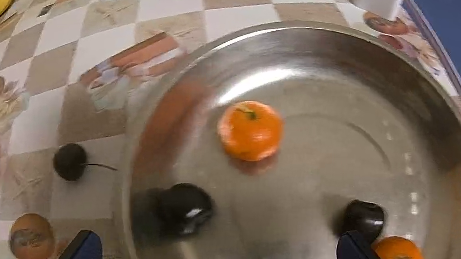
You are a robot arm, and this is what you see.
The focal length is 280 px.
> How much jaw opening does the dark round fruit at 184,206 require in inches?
1.3 inches.
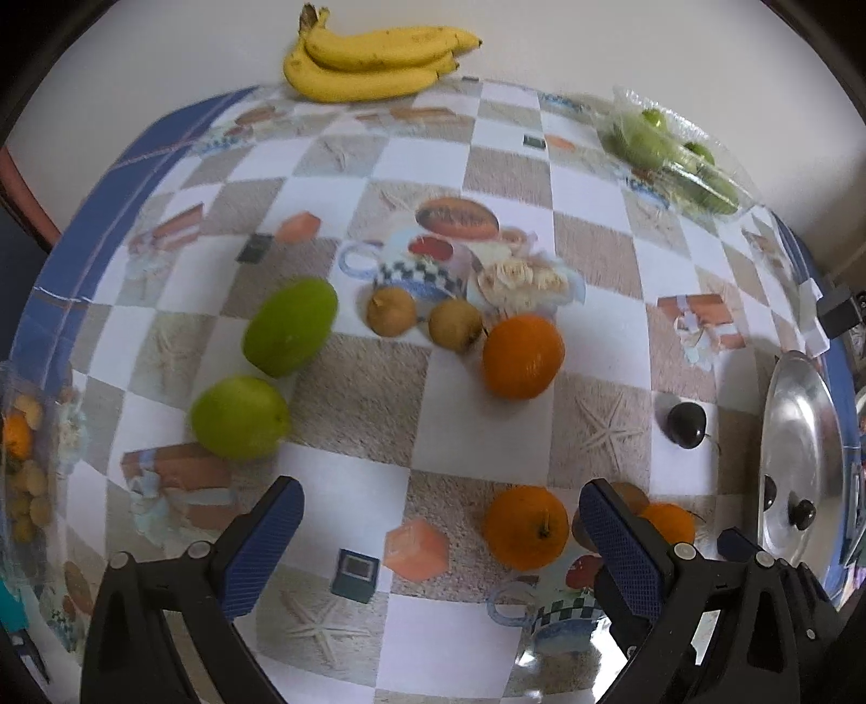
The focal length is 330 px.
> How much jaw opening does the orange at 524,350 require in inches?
1.4 inches.
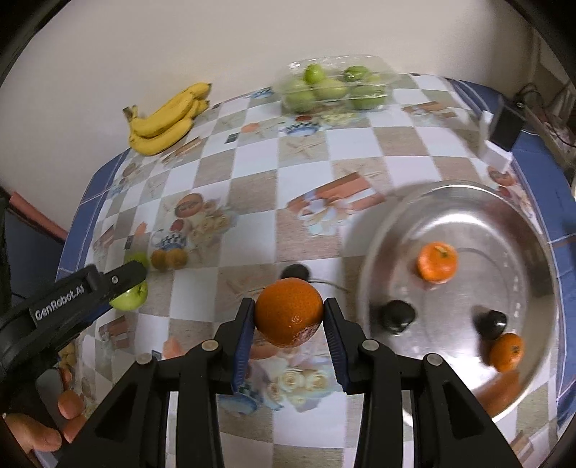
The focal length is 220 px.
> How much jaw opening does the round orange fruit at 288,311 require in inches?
1.4 inches.
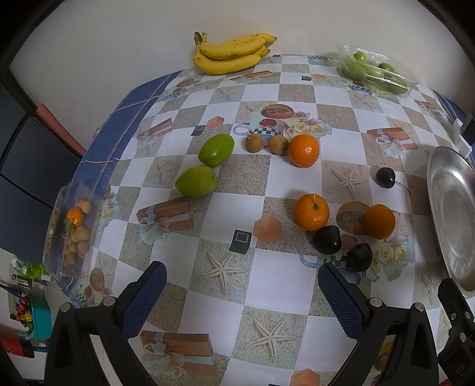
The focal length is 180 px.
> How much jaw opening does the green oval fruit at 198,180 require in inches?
1.8 inches.
